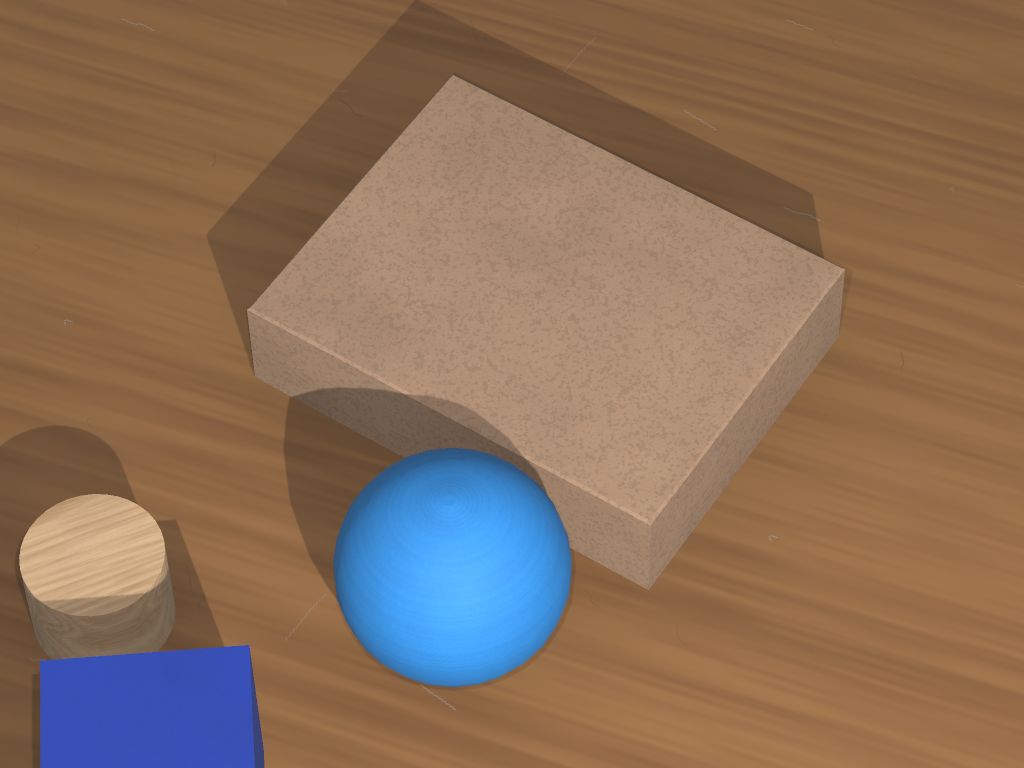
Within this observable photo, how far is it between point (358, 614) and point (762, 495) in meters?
0.139

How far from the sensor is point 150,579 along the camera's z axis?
1015mm

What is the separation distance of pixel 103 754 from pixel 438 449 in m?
0.132

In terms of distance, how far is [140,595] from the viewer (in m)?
1.012

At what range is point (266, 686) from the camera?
1.032 m

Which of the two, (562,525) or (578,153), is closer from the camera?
(562,525)

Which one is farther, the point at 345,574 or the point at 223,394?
the point at 223,394

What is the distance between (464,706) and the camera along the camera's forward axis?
1027 millimetres

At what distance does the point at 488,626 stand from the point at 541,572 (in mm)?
21

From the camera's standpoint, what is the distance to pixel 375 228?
3.552 feet

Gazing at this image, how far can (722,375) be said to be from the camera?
3.443 feet

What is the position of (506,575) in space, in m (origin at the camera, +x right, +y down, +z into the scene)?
(-0.001, 0.052, 0.985)

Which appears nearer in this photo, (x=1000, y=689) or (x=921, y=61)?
(x=1000, y=689)

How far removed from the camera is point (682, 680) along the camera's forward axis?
1.031 meters

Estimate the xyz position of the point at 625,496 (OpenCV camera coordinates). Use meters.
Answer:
(0.032, 0.032, 1.025)

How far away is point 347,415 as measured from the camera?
3.535 feet

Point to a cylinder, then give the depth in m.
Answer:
[97, 579], 1.015 m

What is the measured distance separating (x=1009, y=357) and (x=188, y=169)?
0.264 metres
